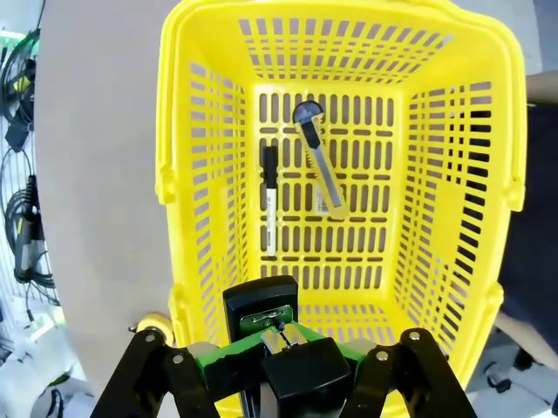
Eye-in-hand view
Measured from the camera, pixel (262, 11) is 182 millimeters away.
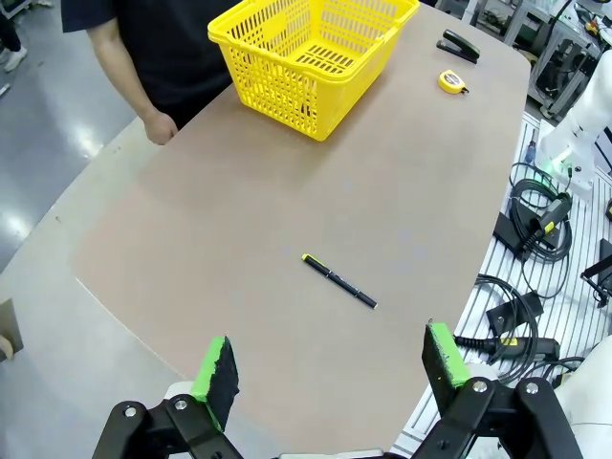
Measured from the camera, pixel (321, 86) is 454 millimeters away.
